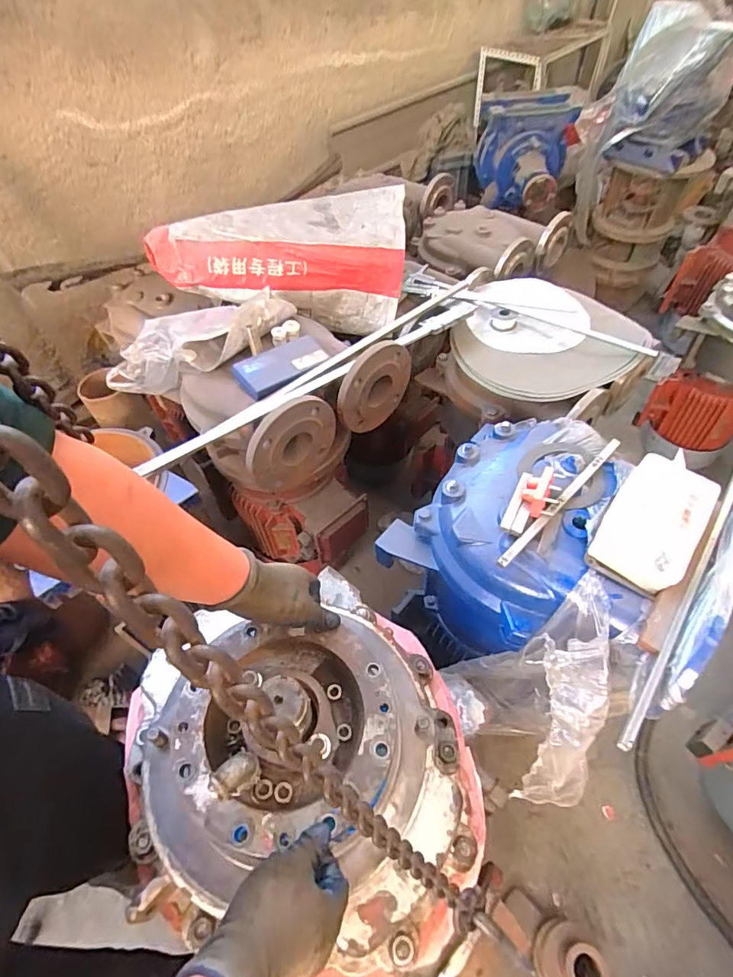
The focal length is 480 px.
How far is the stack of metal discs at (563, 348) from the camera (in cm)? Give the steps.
Edges: (473, 292), (651, 357)
Physical size ≈ 39.1 cm
Apparent size = √((651 - 473)² + (357 - 292)²) = 189 px
Distance from the camera = focal length × physical size / apparent size = 480 × 39.1 / 189 = 99.3 cm
